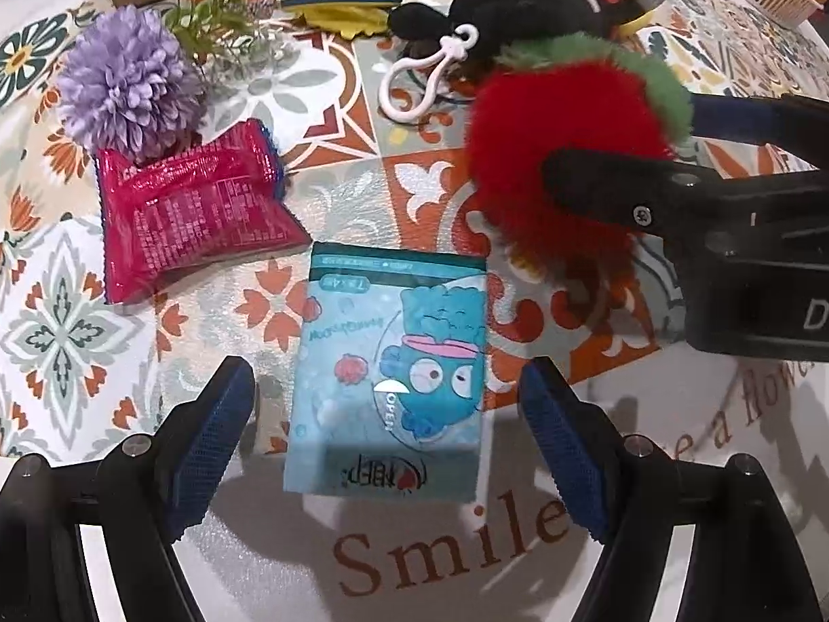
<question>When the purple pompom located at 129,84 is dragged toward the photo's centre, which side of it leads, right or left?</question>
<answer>Right.</answer>
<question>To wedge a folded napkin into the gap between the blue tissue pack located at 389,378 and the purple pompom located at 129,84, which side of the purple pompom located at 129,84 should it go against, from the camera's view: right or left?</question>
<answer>Right.</answer>
